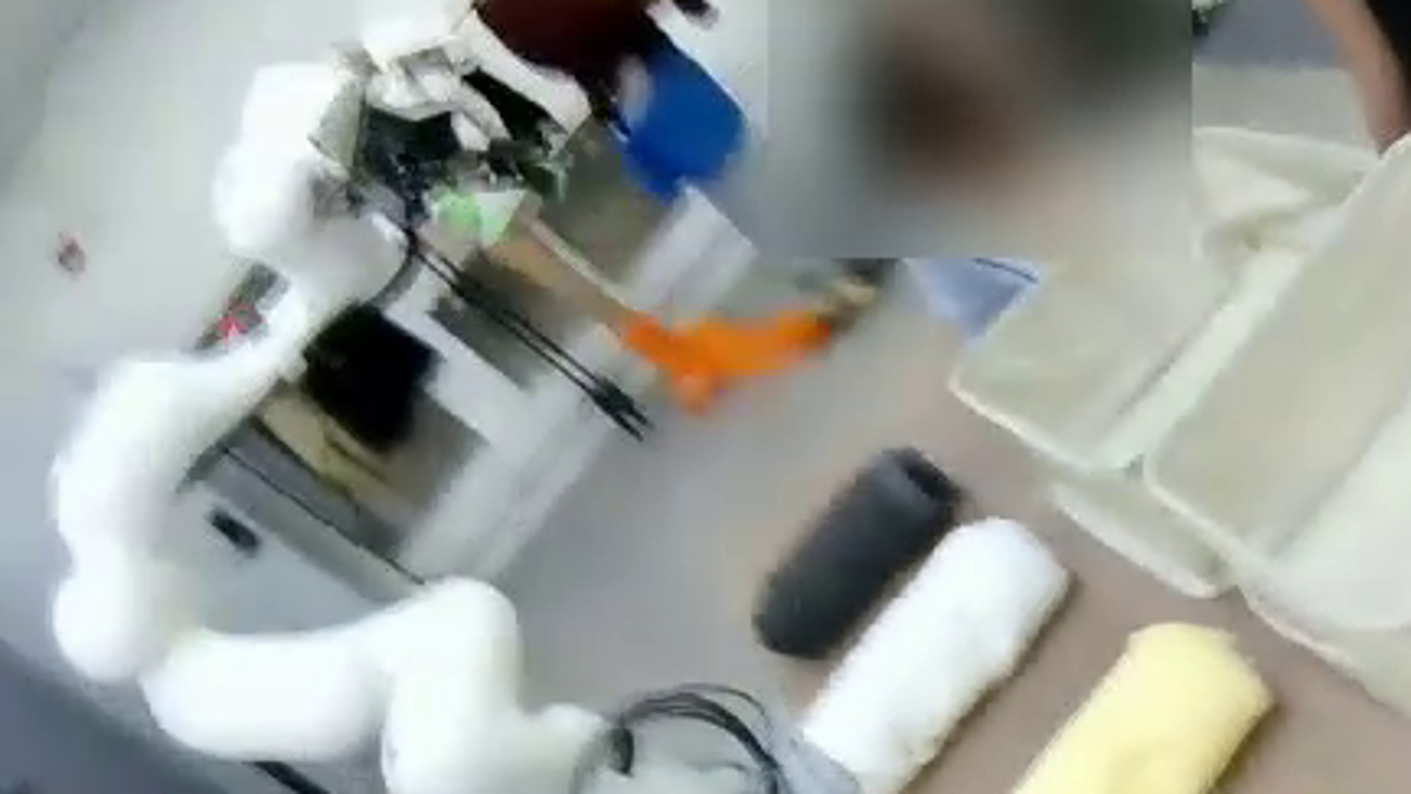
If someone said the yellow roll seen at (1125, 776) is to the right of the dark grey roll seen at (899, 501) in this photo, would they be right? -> yes
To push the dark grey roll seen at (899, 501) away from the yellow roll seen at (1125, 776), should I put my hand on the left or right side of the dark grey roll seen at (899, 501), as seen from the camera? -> right
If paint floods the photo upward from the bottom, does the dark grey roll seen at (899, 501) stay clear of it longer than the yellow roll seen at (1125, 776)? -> yes
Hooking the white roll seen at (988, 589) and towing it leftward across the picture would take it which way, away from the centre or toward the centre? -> toward the centre
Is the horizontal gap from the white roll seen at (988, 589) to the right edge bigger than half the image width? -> no
